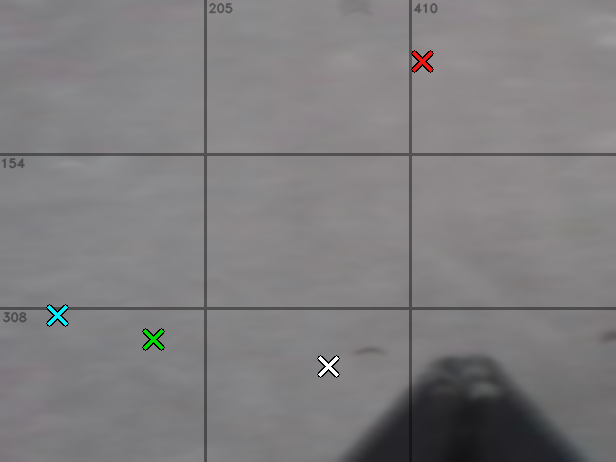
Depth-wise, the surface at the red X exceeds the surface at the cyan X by 11.2 centimetres.
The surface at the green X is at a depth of 33.6 centimetres.
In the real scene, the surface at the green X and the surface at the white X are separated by 5.9 centimetres, point to point.
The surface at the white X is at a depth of 31.5 centimetres.
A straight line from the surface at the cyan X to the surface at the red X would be 20.3 centimetres long.
